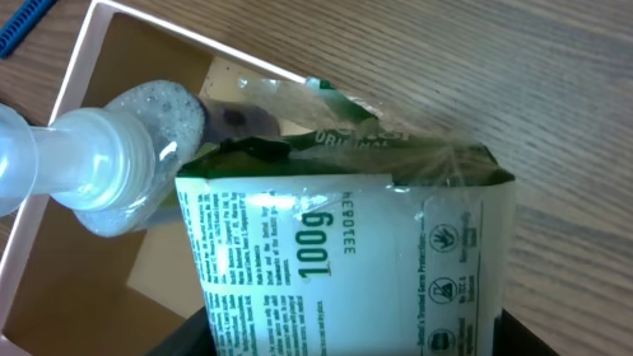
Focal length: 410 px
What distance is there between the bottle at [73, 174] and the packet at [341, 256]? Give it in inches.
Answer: ~5.0 in
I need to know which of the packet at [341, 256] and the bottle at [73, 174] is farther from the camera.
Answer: the bottle
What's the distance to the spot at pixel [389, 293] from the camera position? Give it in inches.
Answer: ~2.6 in
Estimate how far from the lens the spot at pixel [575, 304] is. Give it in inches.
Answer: ~9.1 in
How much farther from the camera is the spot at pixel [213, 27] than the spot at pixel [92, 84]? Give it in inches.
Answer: ~3.2 in
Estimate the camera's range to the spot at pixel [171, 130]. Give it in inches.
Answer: ~7.2 in
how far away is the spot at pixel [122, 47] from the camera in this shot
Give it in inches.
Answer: ~8.4 in
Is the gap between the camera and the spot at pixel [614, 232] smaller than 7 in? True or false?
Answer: false
